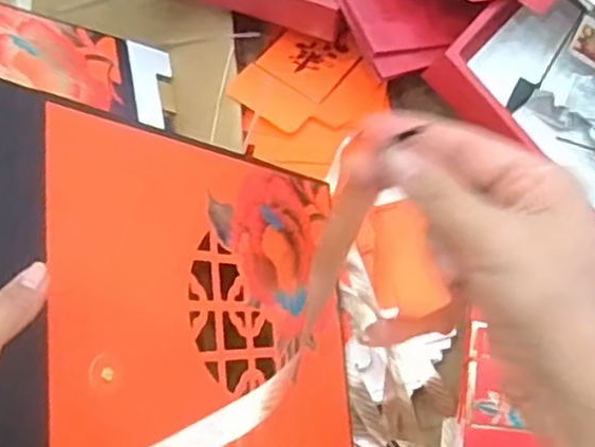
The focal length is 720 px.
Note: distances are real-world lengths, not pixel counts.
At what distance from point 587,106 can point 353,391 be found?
42.4 cm

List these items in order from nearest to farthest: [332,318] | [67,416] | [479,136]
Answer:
1. [479,136]
2. [67,416]
3. [332,318]

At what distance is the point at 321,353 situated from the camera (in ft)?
2.227

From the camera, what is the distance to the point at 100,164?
490 mm

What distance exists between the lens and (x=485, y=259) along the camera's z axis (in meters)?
0.288

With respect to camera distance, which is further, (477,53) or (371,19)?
(477,53)

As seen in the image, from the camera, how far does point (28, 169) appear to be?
1.449 feet

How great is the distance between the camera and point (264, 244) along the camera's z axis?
0.639 metres

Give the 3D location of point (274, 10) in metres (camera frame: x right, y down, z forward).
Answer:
(-0.026, -0.248, 0.846)

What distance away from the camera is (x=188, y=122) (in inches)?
34.48

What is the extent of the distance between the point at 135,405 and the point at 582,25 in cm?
64.6

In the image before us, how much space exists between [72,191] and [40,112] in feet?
0.171

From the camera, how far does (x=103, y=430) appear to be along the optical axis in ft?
1.520

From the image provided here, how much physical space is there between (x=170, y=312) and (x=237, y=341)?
0.079 meters

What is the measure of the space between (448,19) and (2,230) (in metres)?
0.613

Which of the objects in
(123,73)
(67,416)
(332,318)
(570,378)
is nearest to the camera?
(570,378)

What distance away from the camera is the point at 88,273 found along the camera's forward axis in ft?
1.535

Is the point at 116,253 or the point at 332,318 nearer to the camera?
the point at 116,253

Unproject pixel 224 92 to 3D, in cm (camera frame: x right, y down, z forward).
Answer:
(-8.4, -15.2, 85.0)

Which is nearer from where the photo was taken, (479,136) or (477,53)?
(479,136)

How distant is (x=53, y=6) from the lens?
3.266ft

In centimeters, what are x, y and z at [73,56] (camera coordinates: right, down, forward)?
(-24.4, -18.3, 80.9)

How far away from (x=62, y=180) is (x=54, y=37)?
40.3 centimetres
